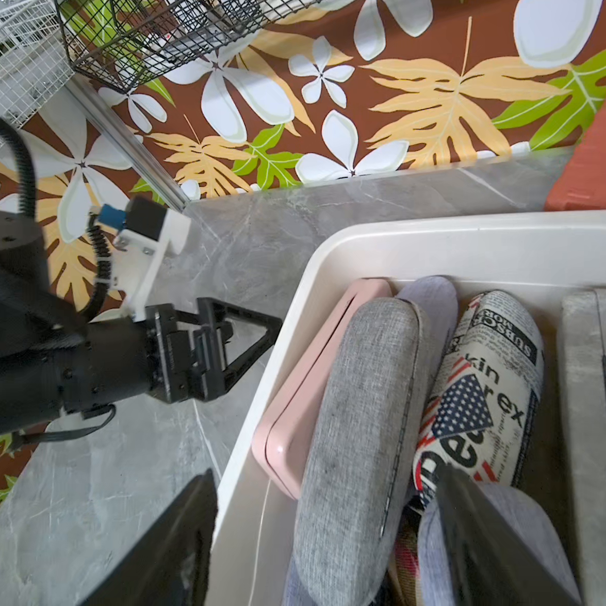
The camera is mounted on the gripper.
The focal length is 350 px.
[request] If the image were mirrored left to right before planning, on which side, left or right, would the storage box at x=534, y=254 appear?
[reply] left
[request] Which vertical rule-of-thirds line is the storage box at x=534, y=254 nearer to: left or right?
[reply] right
